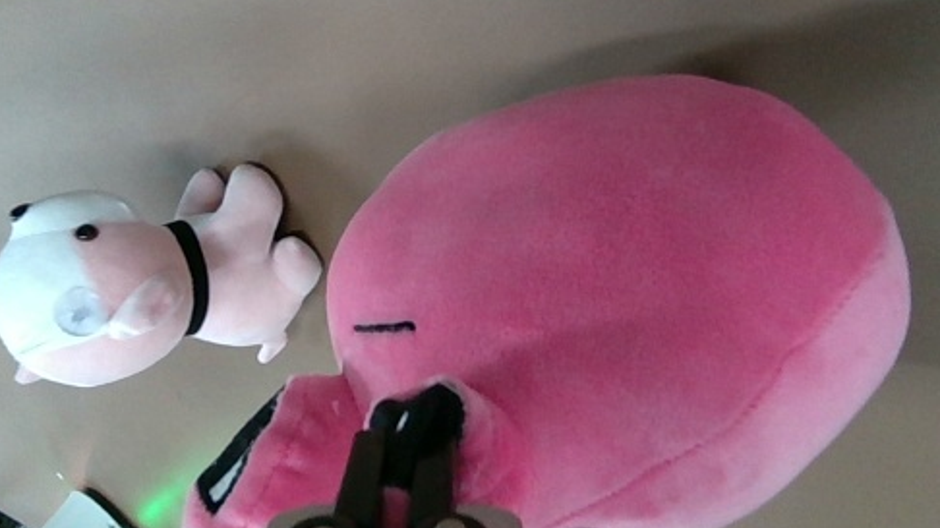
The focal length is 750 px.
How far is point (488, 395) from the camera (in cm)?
18.5
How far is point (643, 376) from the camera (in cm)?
18.5
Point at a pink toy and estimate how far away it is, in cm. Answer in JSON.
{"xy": [652, 277], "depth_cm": 20.2}
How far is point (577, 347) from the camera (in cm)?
19.1
